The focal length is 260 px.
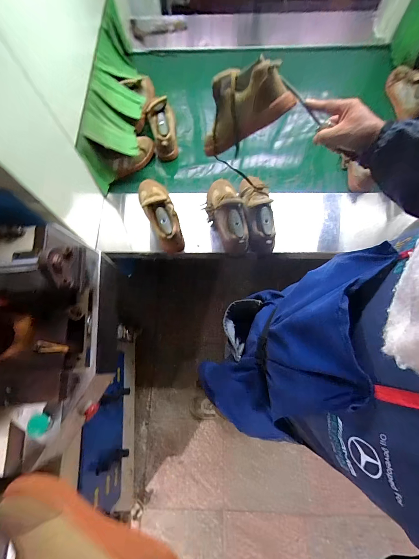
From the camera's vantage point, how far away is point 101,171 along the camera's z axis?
2.883ft

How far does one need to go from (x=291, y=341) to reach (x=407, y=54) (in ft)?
4.392

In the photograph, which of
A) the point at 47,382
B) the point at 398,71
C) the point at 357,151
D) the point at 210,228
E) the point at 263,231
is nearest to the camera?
the point at 357,151

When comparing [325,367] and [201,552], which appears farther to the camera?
[201,552]

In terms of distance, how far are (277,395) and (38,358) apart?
0.484 meters

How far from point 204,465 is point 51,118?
1.491 metres

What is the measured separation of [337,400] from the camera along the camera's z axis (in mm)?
275

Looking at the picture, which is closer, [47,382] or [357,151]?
[357,151]

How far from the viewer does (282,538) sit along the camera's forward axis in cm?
118.4

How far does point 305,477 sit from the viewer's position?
1.250 meters

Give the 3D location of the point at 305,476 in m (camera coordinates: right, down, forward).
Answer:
(0.456, 0.934, 1.252)

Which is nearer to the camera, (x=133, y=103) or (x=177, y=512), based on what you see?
(x=133, y=103)

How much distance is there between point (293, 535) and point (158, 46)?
7.140ft

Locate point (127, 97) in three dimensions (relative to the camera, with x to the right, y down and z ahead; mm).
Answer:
(-278, -619, 897)

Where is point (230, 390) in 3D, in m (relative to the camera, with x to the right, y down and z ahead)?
(0.050, 0.271, 0.647)

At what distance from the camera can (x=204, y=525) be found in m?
1.204

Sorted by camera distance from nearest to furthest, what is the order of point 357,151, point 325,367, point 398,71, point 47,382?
point 325,367 < point 357,151 < point 47,382 < point 398,71

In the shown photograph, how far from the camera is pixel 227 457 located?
1.290 metres

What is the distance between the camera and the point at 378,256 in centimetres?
31.9

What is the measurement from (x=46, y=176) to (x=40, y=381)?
64.6 centimetres

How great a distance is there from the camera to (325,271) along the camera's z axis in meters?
0.425

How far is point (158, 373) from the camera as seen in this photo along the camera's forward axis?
1385 millimetres

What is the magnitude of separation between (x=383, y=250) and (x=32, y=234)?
2.368 feet
